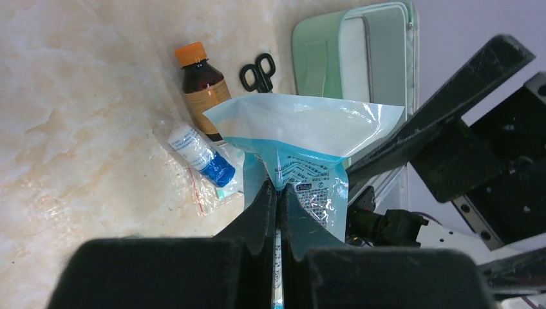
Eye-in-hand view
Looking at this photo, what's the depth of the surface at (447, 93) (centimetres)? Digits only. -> 15.9
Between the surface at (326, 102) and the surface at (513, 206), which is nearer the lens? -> surface at (326, 102)
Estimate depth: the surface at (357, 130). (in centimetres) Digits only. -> 12.7
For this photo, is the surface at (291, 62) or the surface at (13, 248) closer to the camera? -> surface at (13, 248)
